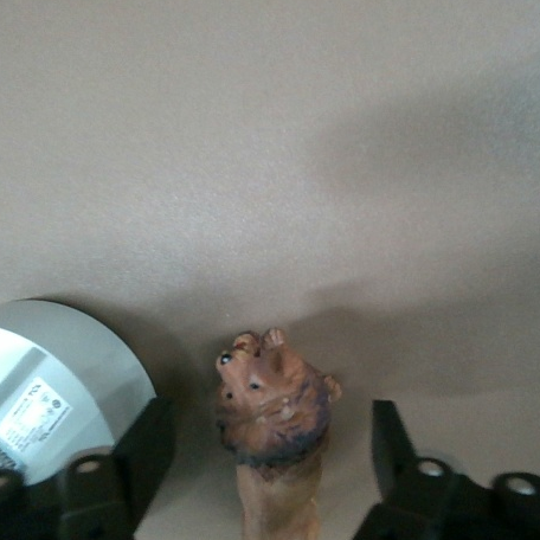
distance, fingertips to the reddish-brown lion statue (cm) = 5
